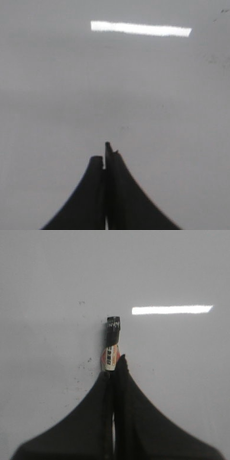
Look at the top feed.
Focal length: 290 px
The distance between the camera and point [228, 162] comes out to 37.1 centimeters.
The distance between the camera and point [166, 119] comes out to 35.9 centimeters.
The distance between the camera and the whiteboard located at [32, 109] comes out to 35.8 centimeters.
